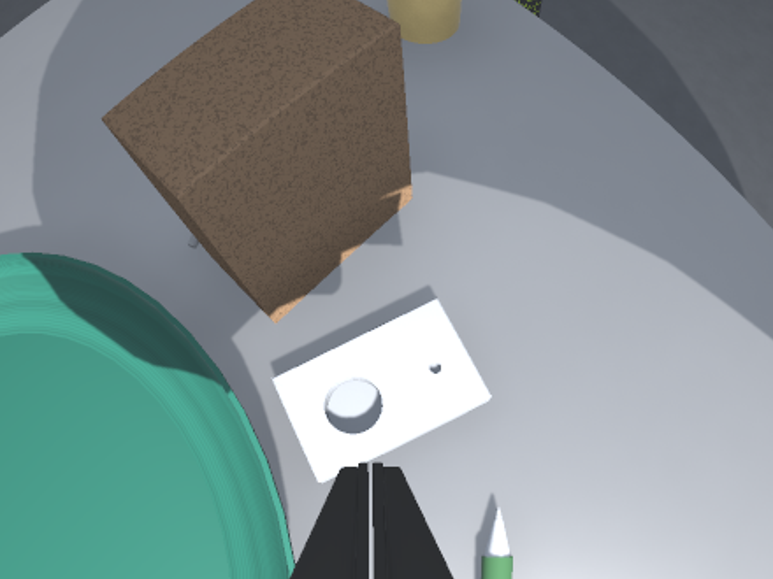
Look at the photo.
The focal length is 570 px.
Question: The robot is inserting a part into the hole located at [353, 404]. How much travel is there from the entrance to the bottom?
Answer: roughly 0.8 cm

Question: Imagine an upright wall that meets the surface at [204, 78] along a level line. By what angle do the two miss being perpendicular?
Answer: roughly 0°

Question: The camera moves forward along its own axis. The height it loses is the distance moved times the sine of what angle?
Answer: roughly 68°

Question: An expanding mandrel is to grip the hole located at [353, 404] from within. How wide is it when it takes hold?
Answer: roughly 2.1 cm

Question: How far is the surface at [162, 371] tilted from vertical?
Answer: roughly 66°

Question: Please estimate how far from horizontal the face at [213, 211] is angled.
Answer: roughly 90°

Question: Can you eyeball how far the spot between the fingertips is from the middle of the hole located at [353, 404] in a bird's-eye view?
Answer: roughly 3.5 cm

